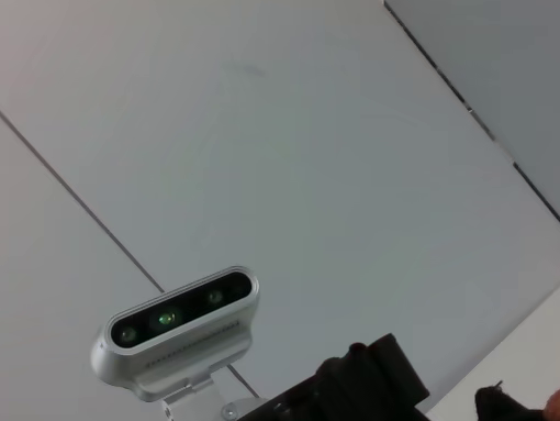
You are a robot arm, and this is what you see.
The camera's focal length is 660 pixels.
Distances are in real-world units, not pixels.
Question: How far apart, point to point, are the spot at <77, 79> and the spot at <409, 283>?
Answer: 43.3 cm

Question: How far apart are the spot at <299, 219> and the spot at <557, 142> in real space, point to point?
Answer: 28.4 cm

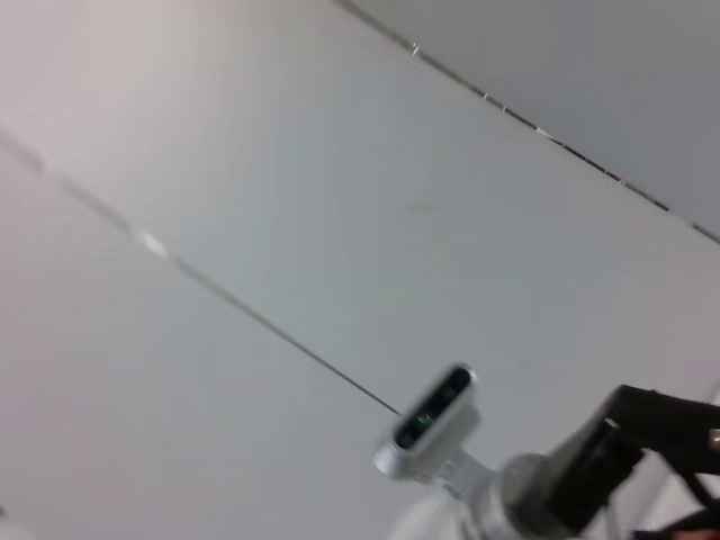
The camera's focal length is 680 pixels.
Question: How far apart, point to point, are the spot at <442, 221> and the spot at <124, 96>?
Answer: 46.5 cm

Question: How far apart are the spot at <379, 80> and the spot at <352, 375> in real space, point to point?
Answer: 39.4 cm

